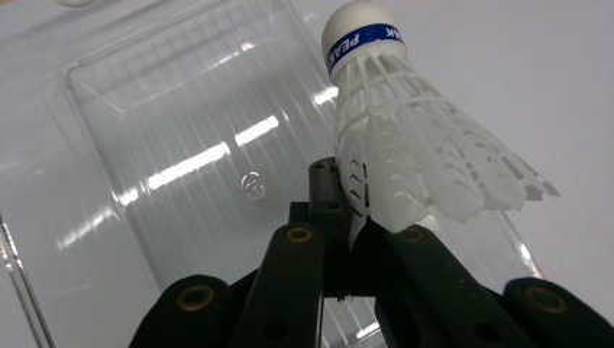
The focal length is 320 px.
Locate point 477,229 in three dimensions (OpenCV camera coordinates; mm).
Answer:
(100, 33, 184)

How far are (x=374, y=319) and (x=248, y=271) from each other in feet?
0.25

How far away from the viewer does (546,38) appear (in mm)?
202

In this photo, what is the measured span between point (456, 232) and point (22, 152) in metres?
0.26

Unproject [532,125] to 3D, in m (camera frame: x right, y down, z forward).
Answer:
(0.140, -0.030, 0.194)

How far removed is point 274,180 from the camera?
0.18 meters

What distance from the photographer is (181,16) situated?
7.75 inches

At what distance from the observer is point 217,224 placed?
0.18 metres

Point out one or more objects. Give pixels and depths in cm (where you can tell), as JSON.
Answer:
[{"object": "shuttle", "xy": [406, 138]}, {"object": "tray", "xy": [160, 145], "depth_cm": 18.5}]

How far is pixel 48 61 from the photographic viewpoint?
0.19m

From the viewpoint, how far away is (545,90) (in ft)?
0.65

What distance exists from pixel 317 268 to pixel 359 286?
0.03 metres

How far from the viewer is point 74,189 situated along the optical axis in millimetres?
181

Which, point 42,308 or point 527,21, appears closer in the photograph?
point 42,308

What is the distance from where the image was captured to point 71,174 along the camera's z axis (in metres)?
0.18

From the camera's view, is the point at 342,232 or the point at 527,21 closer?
the point at 342,232

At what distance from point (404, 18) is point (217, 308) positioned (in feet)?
0.68
